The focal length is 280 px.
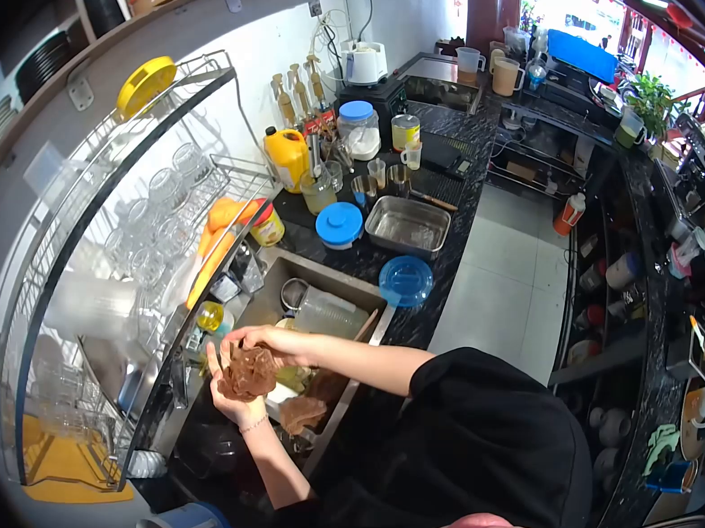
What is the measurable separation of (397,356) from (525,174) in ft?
6.037

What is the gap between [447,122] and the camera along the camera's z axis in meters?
1.052

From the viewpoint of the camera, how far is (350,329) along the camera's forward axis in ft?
2.601

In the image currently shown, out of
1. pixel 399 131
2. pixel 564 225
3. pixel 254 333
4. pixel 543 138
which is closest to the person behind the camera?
pixel 254 333

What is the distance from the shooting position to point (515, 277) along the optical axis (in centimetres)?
154.8

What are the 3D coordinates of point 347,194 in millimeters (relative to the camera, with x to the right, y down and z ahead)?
(-19, -237, 915)

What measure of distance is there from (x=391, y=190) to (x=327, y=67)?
2.035ft

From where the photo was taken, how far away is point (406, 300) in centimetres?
67.1

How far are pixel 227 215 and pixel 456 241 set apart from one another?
0.588 meters

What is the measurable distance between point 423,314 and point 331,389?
0.310 m

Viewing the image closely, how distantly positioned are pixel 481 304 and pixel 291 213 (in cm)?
125.3

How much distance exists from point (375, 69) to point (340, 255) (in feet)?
2.290

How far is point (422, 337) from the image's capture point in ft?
2.043

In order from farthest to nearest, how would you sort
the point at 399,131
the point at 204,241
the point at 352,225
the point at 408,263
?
the point at 399,131, the point at 352,225, the point at 408,263, the point at 204,241

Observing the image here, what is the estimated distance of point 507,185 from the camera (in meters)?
1.857

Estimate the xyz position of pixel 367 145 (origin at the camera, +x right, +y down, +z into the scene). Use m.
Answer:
(0.051, -0.426, 0.927)

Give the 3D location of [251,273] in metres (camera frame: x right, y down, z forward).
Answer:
(-0.314, 0.030, 0.813)

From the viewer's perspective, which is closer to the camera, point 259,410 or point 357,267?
point 259,410

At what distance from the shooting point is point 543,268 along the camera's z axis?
1548 millimetres

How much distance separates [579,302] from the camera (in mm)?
1309

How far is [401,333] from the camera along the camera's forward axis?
2.087ft

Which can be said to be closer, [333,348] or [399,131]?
[333,348]

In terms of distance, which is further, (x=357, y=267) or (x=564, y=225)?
(x=564, y=225)
